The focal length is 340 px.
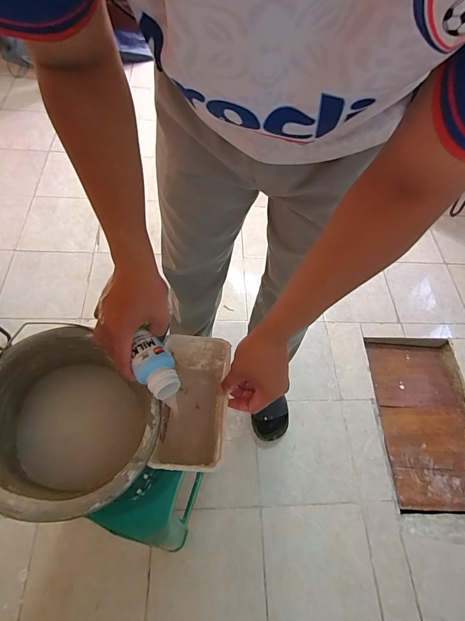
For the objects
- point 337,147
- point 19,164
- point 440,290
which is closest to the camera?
point 337,147

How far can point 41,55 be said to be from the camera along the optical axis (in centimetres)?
33.4

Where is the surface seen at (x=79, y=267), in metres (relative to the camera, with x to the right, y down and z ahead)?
(-0.614, -0.173, 1.365)

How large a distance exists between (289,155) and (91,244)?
116.1 cm

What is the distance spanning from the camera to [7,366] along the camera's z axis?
19.57 inches

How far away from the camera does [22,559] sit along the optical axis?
886mm

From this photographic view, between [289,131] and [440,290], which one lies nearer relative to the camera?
[289,131]

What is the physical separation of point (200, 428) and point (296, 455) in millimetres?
556

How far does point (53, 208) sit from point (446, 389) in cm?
178.6

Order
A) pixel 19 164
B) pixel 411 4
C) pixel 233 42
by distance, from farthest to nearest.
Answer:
pixel 19 164 → pixel 233 42 → pixel 411 4

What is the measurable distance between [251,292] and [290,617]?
990 mm

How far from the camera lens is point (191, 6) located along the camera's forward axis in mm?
195

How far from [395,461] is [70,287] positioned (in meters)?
1.295

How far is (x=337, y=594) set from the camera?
88.0 cm

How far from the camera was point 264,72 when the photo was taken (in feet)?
0.787

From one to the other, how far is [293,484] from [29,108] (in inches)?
86.34

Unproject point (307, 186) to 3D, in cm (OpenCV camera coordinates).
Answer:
(11.5, -19.1, 52.2)

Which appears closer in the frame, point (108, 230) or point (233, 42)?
point (233, 42)

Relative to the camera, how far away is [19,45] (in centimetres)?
204.9

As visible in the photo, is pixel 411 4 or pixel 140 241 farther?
pixel 140 241

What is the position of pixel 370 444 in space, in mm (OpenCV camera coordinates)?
(438, 425, 1083)

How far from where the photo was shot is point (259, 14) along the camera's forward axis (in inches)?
7.64

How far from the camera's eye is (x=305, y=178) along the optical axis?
1.693 ft
